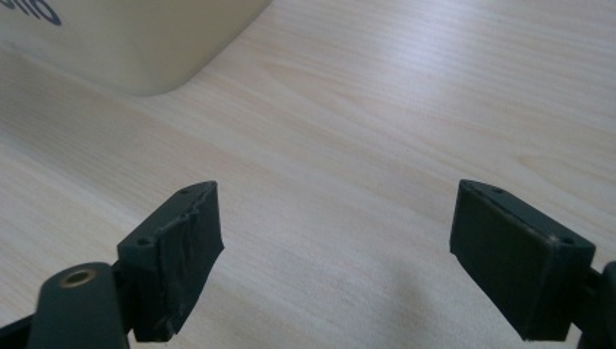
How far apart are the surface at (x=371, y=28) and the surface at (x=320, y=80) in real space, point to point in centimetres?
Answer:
6.2 cm
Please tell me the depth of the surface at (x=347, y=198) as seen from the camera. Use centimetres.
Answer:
14.3 cm
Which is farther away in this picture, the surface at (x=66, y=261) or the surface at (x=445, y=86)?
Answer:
The surface at (x=445, y=86)
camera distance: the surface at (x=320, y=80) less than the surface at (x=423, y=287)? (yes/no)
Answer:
No
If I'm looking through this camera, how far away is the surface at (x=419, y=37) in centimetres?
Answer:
20.6 cm
